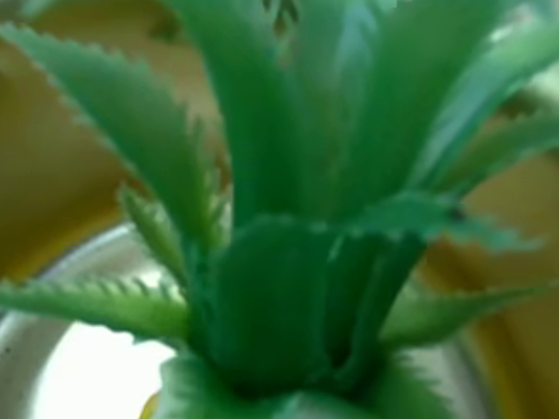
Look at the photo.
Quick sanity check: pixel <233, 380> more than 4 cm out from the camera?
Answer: yes
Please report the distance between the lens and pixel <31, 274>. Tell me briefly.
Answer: About 15.6 cm from the camera.
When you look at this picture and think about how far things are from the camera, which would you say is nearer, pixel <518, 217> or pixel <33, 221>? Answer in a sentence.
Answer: Pixel <518, 217> is closer to the camera.
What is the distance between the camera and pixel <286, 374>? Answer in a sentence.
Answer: The depth is 8.3 cm.
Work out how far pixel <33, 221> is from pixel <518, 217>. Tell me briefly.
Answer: Around 9.4 cm.
